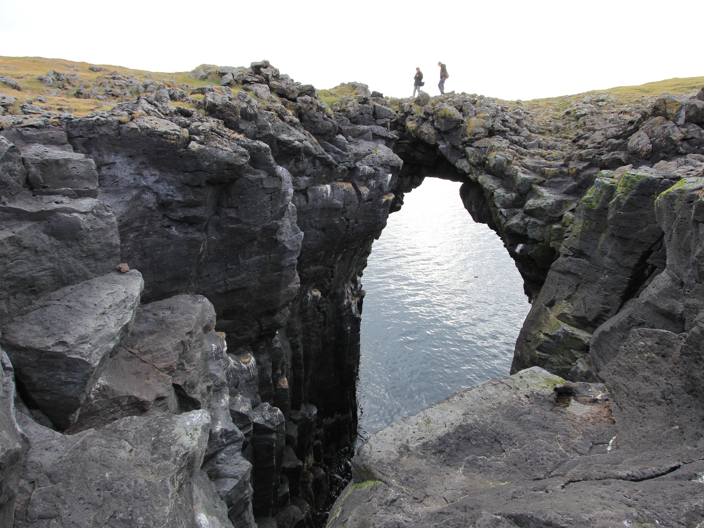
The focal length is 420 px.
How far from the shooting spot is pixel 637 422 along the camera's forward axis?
9699mm

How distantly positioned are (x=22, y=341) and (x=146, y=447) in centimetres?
373

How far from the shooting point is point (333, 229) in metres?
25.8

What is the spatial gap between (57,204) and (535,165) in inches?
1070

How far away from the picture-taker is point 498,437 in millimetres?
9761

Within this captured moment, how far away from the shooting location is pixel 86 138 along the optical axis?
12579 millimetres

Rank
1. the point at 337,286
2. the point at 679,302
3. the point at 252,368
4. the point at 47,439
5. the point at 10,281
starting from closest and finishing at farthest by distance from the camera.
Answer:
the point at 47,439, the point at 10,281, the point at 679,302, the point at 252,368, the point at 337,286

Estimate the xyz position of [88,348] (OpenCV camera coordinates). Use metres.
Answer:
(-5.93, 1.91, 9.37)

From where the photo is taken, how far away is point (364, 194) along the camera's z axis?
86.0ft

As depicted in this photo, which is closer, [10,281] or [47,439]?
[47,439]

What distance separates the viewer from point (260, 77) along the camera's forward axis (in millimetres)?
22677

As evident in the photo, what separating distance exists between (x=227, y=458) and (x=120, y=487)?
5536mm

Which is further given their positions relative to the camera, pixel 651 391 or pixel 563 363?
pixel 563 363

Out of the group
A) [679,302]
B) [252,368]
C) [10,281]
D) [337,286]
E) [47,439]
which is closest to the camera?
[47,439]

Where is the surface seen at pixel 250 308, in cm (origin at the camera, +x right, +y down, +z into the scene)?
(-499, 221, 2063)

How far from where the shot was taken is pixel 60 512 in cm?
673

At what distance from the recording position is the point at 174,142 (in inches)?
551

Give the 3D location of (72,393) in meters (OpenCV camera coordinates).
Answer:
(-6.15, 2.85, 9.12)

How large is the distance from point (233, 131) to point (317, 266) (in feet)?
39.2

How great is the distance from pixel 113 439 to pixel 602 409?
1114 cm

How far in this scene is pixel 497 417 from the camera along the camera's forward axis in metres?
10.3

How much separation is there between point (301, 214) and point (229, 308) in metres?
6.91

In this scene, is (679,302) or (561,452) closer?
(561,452)
